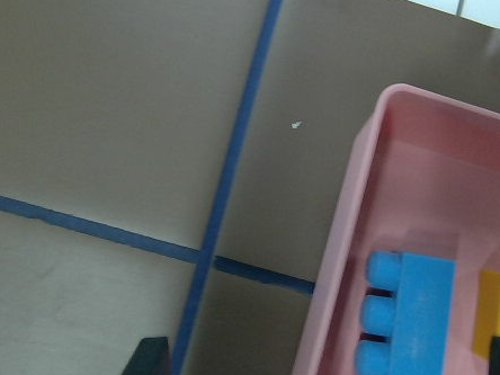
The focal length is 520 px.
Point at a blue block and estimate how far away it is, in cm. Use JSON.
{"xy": [413, 318], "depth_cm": 36.0}
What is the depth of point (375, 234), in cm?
39.6
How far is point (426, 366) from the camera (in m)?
0.357
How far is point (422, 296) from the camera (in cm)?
36.2
